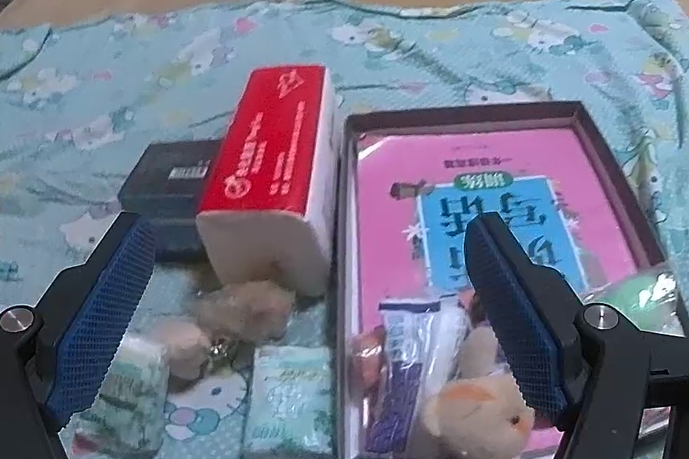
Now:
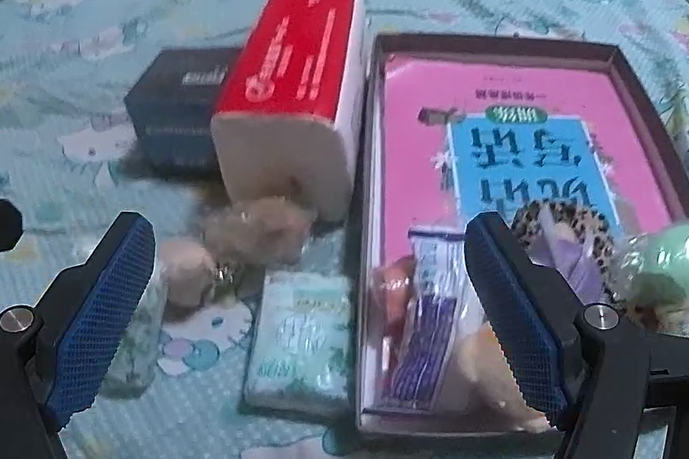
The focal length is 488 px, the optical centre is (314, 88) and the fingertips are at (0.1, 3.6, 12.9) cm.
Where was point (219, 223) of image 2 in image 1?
[210, 306]
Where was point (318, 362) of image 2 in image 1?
[304, 423]
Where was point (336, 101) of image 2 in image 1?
[306, 196]
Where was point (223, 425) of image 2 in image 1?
out of view
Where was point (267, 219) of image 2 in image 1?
[252, 303]
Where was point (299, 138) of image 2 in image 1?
[275, 229]
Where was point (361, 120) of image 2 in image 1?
[335, 202]
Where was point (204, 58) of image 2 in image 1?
[188, 153]
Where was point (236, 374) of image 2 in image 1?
[235, 436]
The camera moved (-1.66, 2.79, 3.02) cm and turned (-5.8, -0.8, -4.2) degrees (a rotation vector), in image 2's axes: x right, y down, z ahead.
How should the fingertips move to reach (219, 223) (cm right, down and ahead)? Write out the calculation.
Same point in image 1: (210, 306)
Lens distortion: too large to triangulate
Depth by eye ≈ 26.5 cm
Right of the camera ≈ -5.4 cm
Down from the camera ≈ 7.6 cm
Offset = (right, down, depth) - fingertips = (-5.4, 7.6, 26.5) - (0.1, 3.6, 12.9) = (-5.5, 4.0, 13.6) cm
Between the fingers? no
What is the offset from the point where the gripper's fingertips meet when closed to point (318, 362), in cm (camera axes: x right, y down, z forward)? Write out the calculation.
Same point in image 1: (304, 423)
Lens distortion: too large to triangulate
Depth by eye ≈ 20.6 cm
Right of the camera ≈ 0.2 cm
Down from the camera ≈ 13.0 cm
Offset = (right, down, depth) - fingertips = (0.2, 13.0, 20.6) - (0.1, 3.6, 12.9) = (0.1, 9.4, 7.7) cm
Between the fingers? no
